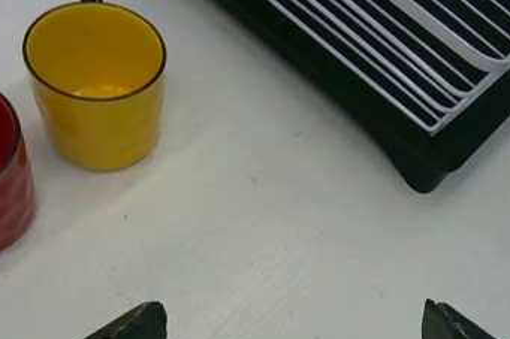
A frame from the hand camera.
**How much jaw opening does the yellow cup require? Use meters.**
0.087 metres.

